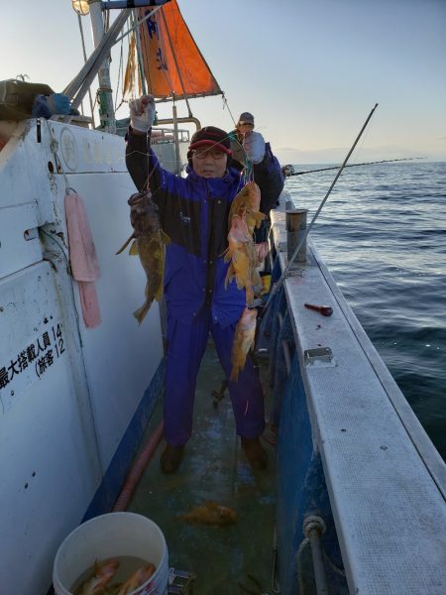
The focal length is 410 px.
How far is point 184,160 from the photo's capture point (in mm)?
9398

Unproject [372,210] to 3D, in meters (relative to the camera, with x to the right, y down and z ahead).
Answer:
(8.58, -4.99, 23.39)

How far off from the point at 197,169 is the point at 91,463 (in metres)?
2.20

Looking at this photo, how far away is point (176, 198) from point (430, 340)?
5.51 meters

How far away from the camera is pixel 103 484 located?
293cm

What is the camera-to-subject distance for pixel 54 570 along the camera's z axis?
1.97 m

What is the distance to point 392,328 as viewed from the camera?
729 cm

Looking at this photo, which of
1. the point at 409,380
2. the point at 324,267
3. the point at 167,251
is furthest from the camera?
the point at 409,380

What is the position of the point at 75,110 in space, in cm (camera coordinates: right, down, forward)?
(-102, -129, 282)

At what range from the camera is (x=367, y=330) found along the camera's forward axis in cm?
734

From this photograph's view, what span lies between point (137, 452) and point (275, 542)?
1.45 meters

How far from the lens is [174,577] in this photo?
250 cm

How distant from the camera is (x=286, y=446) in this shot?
2650 mm

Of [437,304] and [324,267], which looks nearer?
[324,267]

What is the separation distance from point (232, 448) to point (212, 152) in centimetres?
251

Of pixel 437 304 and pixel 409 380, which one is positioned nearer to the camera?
pixel 409 380

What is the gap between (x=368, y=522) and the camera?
131cm

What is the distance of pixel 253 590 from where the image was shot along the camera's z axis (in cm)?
249

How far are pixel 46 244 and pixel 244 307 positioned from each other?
61.7 inches

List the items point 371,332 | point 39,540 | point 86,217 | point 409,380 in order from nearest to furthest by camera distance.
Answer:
point 39,540 < point 86,217 < point 409,380 < point 371,332

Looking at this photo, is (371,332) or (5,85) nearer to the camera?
(5,85)

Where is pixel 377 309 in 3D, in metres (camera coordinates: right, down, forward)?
(3.11, 0.25, 8.21)

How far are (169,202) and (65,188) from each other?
78cm
